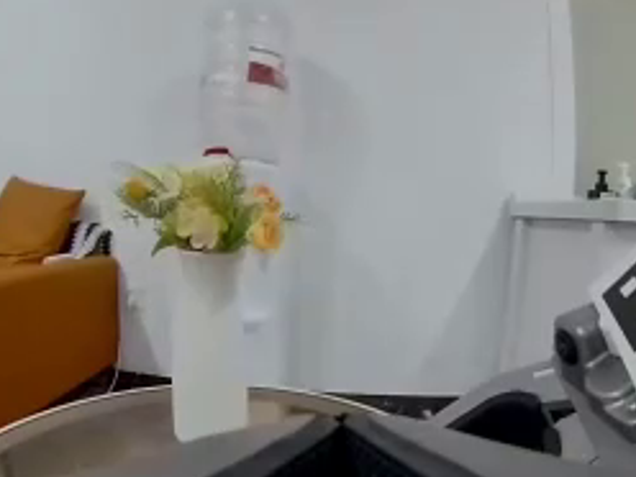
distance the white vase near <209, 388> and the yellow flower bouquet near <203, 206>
Approximately 21.4 cm
